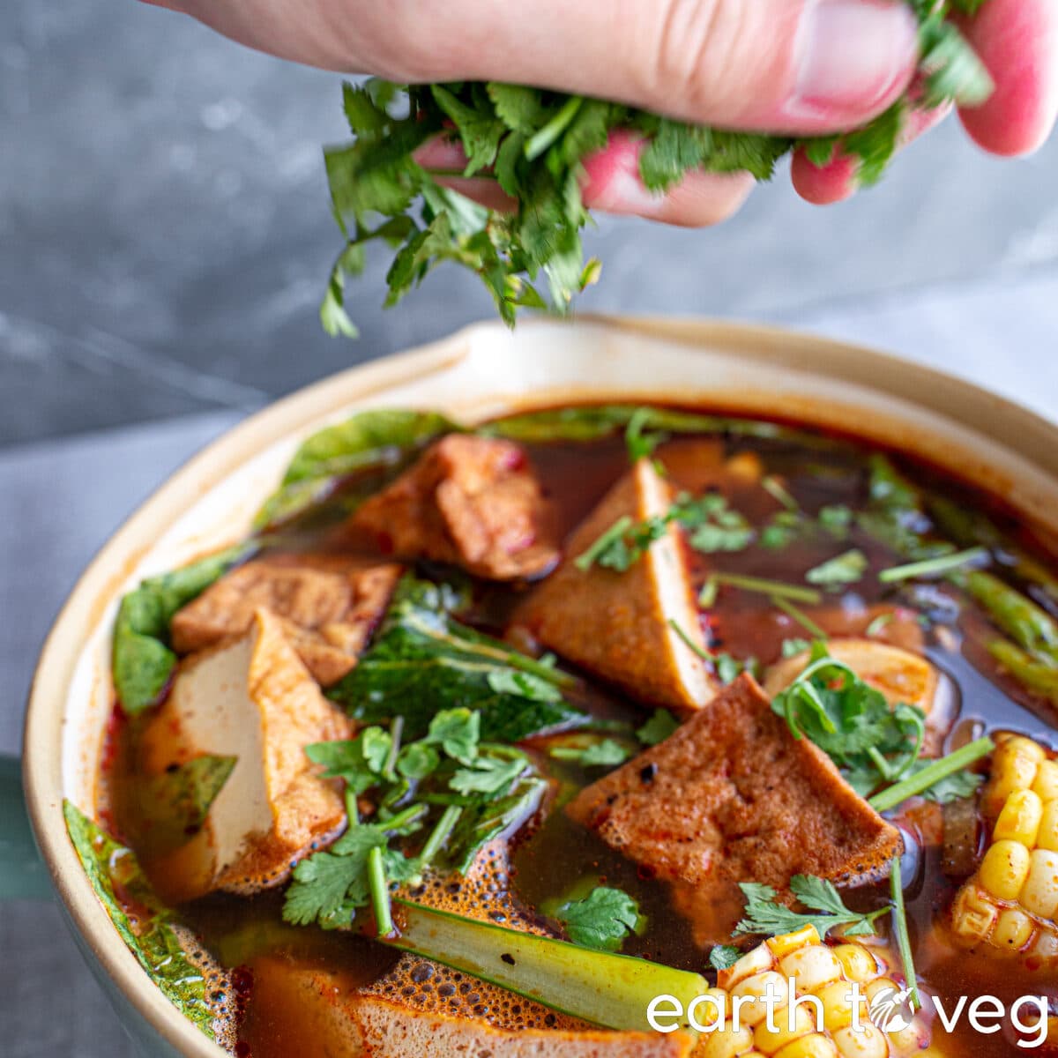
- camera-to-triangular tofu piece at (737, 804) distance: 27.6cm
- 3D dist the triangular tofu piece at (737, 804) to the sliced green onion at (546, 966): 4.2cm
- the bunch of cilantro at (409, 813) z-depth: 28.6cm
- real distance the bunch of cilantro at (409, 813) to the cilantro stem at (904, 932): 8.4cm
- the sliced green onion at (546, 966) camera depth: 26.0cm
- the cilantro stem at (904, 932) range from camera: 26.1cm
